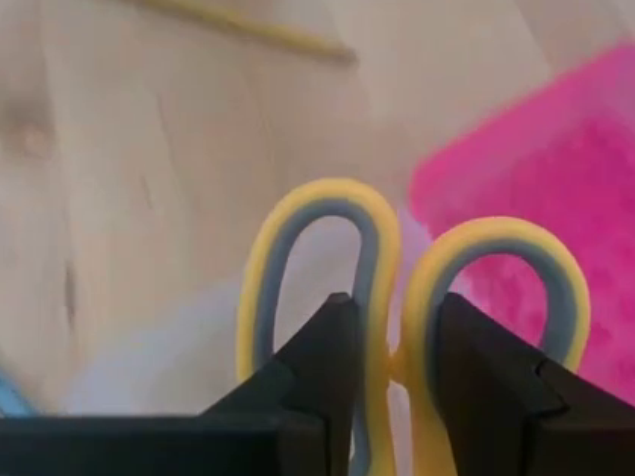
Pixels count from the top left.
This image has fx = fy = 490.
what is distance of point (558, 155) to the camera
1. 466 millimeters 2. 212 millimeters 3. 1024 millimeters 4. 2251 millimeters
2.
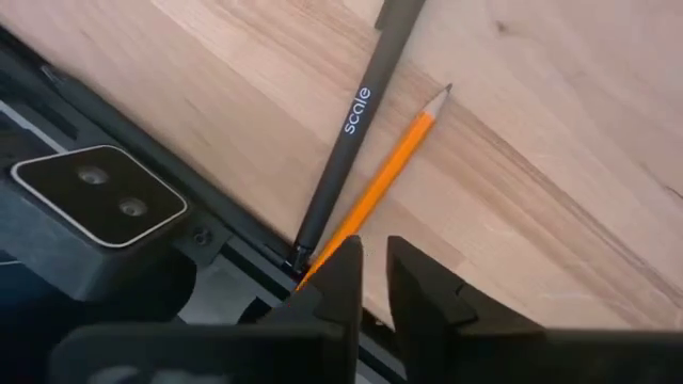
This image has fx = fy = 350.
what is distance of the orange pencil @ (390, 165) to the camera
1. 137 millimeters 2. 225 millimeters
1.
